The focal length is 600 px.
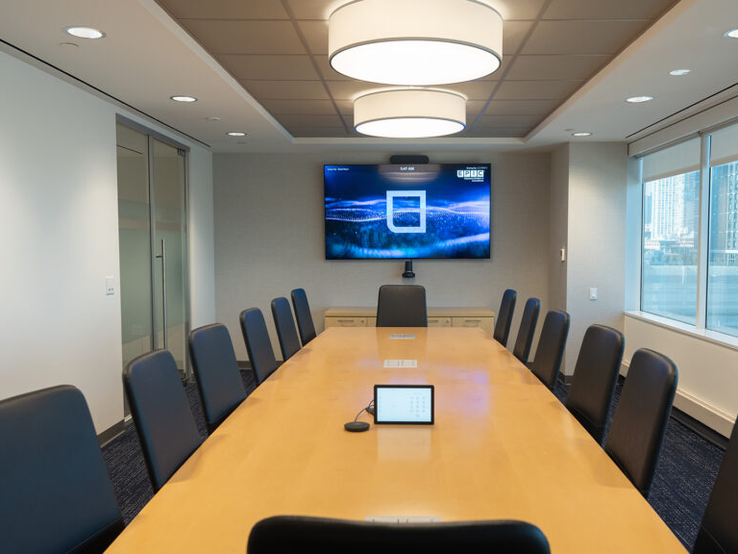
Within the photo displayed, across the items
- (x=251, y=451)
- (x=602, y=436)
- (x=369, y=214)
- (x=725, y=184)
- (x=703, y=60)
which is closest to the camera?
(x=251, y=451)

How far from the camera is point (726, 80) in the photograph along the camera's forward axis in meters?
4.03

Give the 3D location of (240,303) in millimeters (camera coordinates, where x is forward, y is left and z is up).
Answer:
(7578, 1588, -329)

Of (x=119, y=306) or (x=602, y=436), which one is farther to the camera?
(x=119, y=306)

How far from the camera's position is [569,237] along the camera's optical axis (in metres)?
6.48

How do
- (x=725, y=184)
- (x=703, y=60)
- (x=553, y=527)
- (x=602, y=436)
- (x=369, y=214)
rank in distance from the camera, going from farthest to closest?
(x=369, y=214)
(x=725, y=184)
(x=703, y=60)
(x=602, y=436)
(x=553, y=527)

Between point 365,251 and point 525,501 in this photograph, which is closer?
point 525,501

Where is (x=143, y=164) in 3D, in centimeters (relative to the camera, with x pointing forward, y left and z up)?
(566, 207, 103)

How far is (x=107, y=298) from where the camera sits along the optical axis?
480 centimetres

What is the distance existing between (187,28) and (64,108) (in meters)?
1.38

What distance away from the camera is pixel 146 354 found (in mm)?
2285

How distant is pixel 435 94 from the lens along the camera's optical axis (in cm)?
424

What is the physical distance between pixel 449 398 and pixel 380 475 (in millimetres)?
977

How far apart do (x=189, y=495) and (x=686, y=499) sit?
10.0 feet

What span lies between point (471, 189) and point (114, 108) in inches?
158

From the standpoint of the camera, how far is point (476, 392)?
290 cm

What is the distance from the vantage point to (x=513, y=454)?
204 cm

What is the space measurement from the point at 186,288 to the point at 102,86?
285 cm

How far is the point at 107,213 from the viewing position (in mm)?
4804

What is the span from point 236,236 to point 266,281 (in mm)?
668

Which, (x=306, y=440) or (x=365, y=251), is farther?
(x=365, y=251)

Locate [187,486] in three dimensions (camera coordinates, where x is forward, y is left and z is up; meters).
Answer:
(1.83, 0.54, -0.63)

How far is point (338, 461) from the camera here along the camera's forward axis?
2013mm
